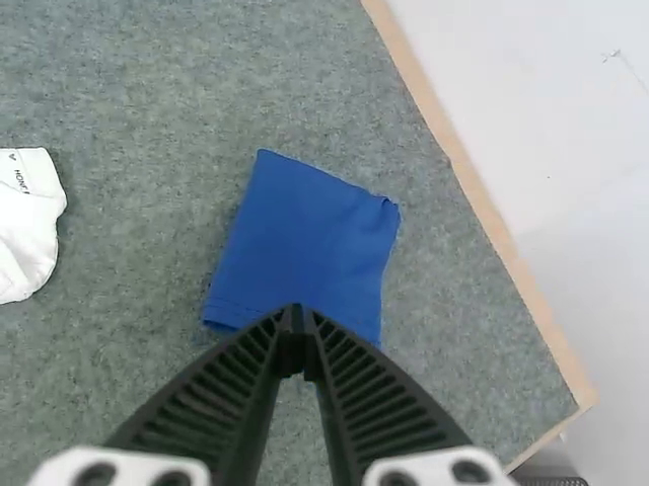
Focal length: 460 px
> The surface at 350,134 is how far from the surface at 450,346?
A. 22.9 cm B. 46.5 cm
A
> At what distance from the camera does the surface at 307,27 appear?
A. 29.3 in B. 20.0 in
B
